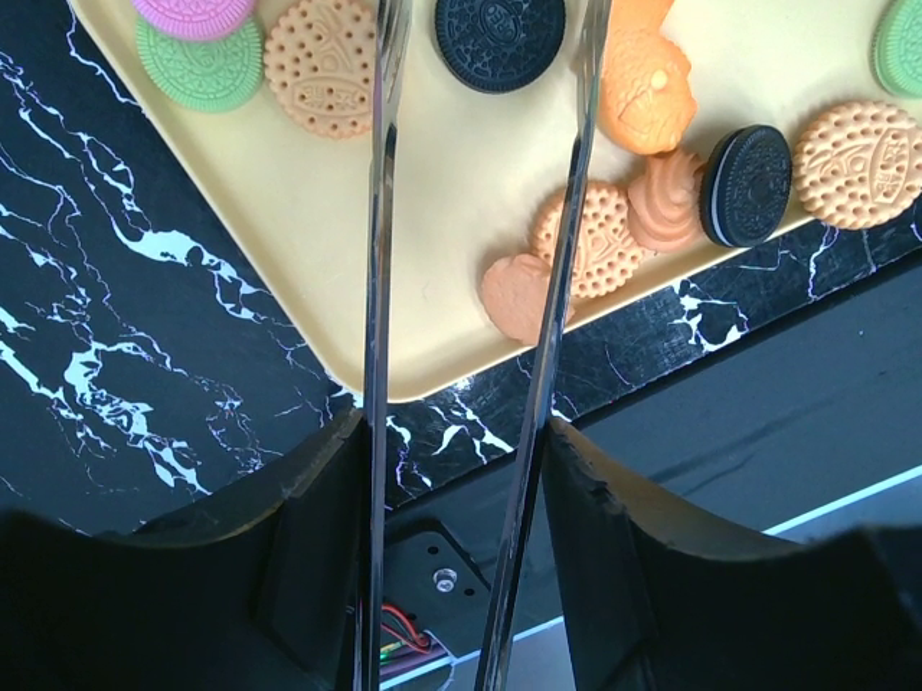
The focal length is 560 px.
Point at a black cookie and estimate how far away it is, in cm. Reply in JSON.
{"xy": [497, 43], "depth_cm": 19.8}
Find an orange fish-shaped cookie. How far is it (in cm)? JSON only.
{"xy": [649, 107], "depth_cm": 20.4}
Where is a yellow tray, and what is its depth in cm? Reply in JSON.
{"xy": [481, 159], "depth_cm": 22.7}
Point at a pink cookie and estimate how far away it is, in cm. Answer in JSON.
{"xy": [190, 25], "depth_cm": 18.5}
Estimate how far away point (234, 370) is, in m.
0.270
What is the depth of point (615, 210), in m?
0.227
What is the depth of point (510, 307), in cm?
24.0
